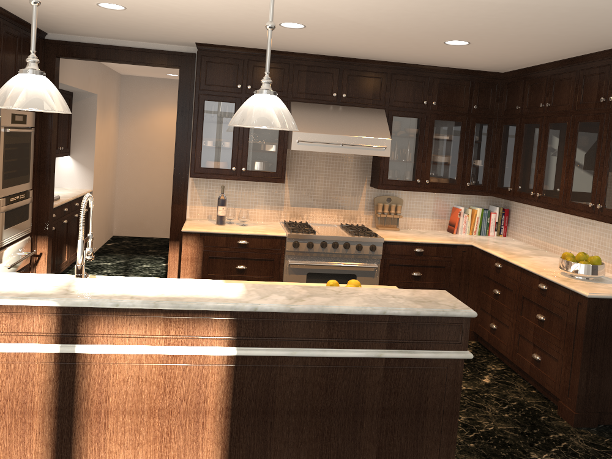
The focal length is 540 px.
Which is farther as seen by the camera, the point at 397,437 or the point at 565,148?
the point at 565,148

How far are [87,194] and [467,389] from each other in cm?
309

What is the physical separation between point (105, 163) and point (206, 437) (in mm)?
6258

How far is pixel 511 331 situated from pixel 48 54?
4.83 meters

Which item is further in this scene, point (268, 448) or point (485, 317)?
point (485, 317)

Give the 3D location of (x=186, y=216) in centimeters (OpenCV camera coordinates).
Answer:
(-119, -13, 542)

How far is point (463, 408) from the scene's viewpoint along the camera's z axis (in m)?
3.89

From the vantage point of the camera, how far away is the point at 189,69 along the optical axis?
516cm

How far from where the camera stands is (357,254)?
5059 millimetres

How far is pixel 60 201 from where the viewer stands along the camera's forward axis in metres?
5.85

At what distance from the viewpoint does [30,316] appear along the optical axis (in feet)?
6.97

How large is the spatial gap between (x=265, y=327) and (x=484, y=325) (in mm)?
3323

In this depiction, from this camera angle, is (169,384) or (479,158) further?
(479,158)

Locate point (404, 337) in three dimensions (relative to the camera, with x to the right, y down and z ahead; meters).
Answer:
(0.42, 0.46, 2.37)

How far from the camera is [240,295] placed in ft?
7.65

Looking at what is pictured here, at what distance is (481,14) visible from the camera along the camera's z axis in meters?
3.11

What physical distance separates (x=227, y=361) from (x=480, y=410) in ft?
7.65

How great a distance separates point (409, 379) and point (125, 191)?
7.24 meters

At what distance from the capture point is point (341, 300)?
93.5 inches

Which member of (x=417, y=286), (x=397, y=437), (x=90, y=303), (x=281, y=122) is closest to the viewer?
(x=90, y=303)

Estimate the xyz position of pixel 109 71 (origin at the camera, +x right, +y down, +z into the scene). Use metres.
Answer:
(-2.80, -2.25, 7.52)

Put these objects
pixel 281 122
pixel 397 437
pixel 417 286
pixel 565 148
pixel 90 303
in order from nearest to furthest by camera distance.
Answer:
pixel 90 303 → pixel 281 122 → pixel 397 437 → pixel 565 148 → pixel 417 286

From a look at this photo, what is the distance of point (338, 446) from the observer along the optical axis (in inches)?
94.9
